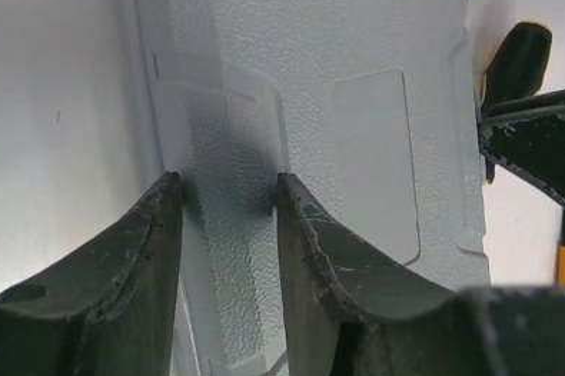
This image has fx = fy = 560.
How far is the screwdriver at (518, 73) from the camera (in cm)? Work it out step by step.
Physical size ≈ 2.5 cm
Edge pixels: (492, 60), (541, 85)
Size in pixels = sqrt((541 - 492)^2 + (85 - 60)^2) = 55 px
Distance = focal length * physical size / size in pixels = 560 * 2.5 / 55 = 25.5 cm
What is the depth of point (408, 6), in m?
0.176
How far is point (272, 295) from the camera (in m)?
0.152
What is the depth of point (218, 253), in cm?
14.4
